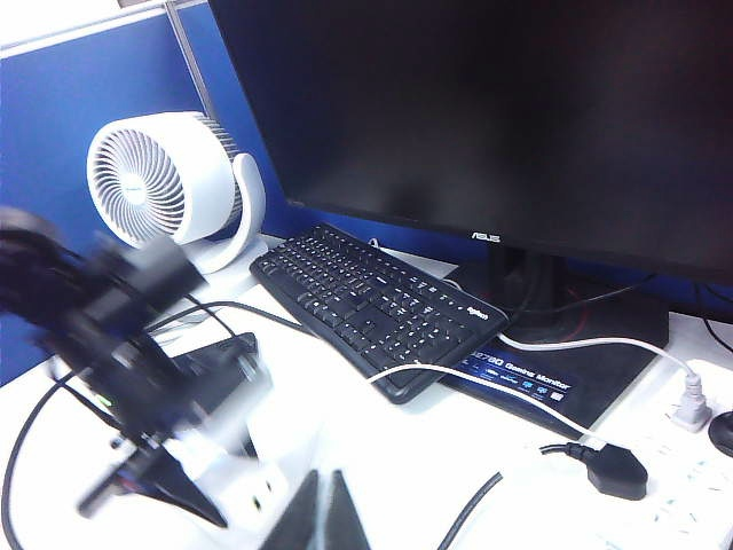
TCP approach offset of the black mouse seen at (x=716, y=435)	20.4 centimeters
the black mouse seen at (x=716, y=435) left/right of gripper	right
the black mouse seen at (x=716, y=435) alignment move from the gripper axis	25.4 centimeters to the right, 21.7 centimeters down
